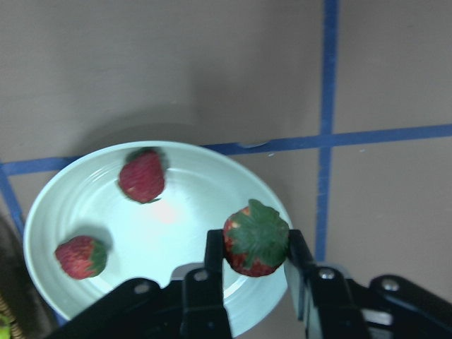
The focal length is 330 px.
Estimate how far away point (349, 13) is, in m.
0.205
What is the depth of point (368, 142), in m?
0.244
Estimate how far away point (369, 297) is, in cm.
10.6
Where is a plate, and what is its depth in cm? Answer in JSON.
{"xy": [152, 238], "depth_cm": 26.3}
